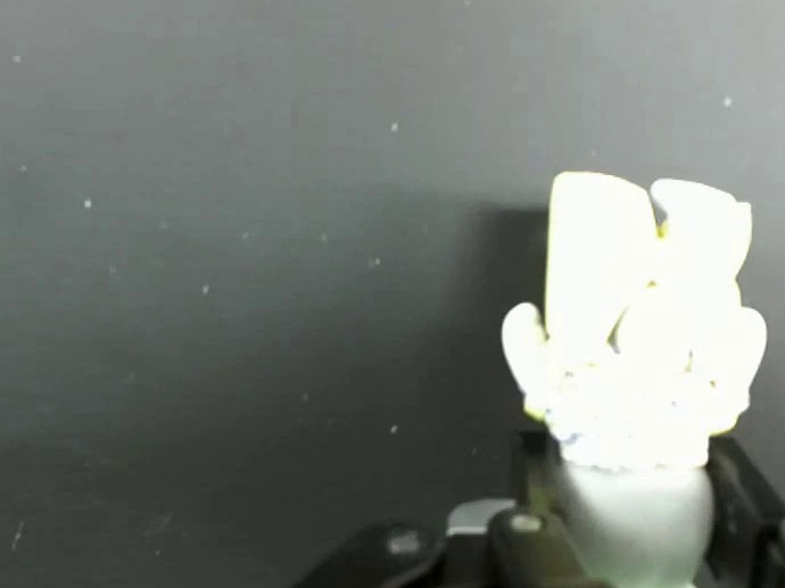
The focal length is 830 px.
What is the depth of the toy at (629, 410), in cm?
16.1
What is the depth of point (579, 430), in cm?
15.4
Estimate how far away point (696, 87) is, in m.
0.18
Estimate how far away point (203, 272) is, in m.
0.18
